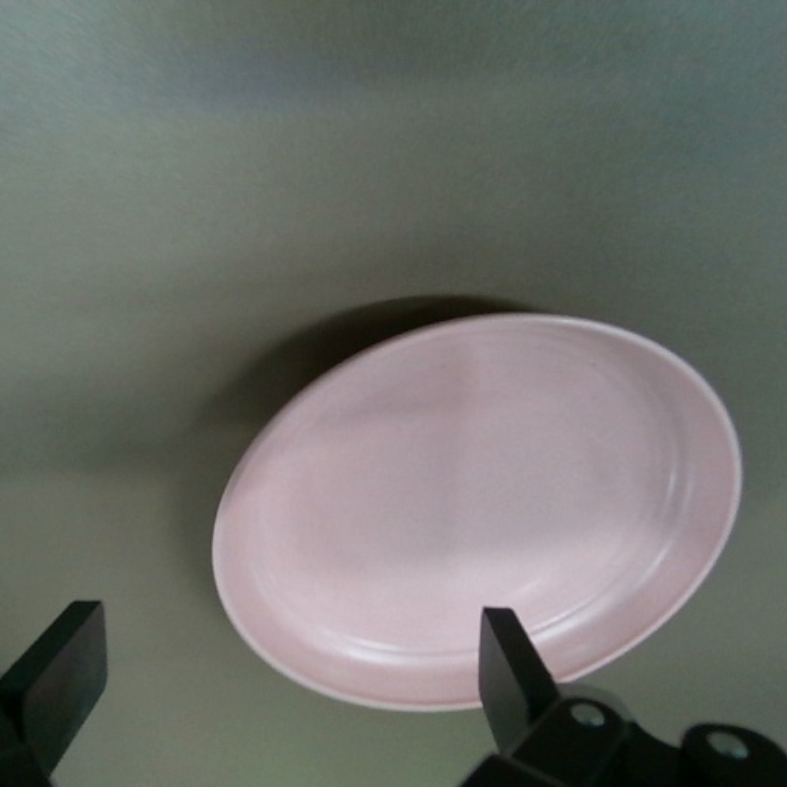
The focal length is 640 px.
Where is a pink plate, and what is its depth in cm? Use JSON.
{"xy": [477, 509], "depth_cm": 25.3}
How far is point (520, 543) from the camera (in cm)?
26.5
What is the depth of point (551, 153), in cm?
18.8
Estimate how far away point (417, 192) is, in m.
0.190
